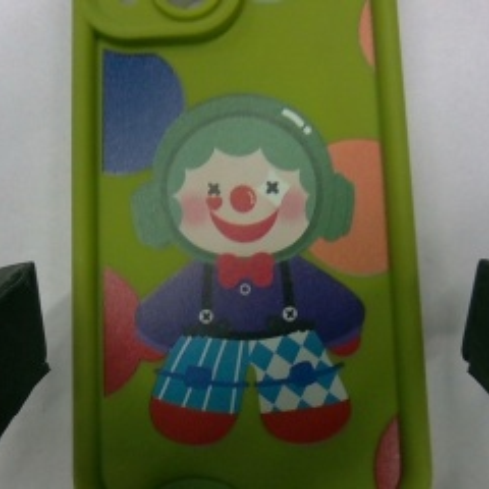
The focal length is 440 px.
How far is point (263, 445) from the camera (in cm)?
10.0
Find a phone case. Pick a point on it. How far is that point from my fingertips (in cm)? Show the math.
Where the fingertips would meet: pixel (255, 274), depth ≈ 11.4 cm
Phone case: pixel (249, 367), depth ≈ 10.1 cm
Ahead = object depth - fingertip depth = 10.1 - 11.4 = -1.3 cm
Right of the fingertips ≈ -0.2 cm
Down from the fingertips ≈ 2.1 cm
Distance = sqrt(ahead^2 + right^2 + down^2) = sqrt((-1.3)^2 + (-0.2)^2 + 2.1^2) = 2.5 cm
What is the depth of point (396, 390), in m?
0.101
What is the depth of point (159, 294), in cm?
10.4
